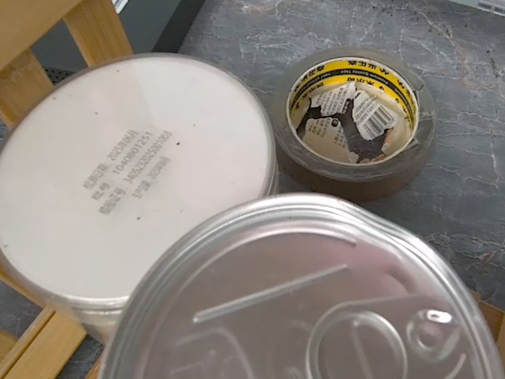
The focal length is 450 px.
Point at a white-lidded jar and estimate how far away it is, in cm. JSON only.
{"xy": [128, 179], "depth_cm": 13.6}
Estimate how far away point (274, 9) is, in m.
0.358
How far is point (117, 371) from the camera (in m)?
0.080
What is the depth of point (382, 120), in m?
0.285
